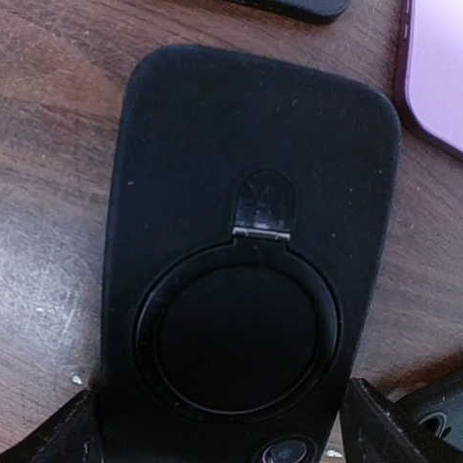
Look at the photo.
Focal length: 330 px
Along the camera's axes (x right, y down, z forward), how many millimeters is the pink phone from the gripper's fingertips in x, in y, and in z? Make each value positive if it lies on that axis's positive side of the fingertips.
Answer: [83, -107, -7]
